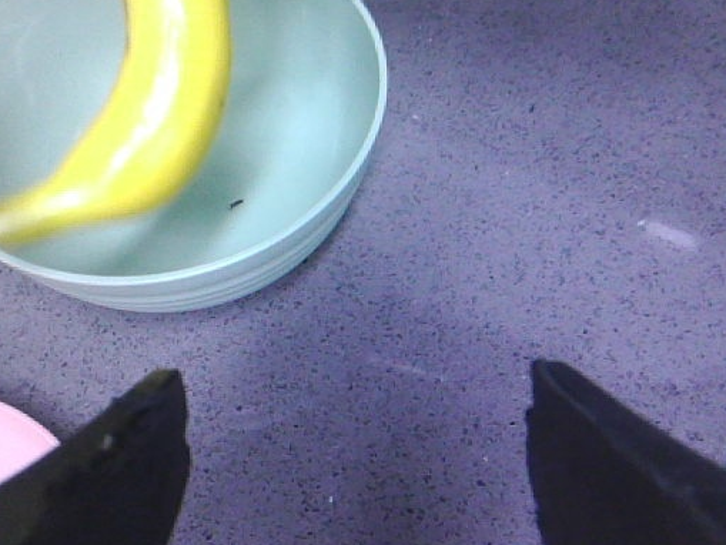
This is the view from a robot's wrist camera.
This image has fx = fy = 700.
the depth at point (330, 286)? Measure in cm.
~35.5 centimetres
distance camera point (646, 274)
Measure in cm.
~35.9 centimetres
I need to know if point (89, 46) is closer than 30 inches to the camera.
yep
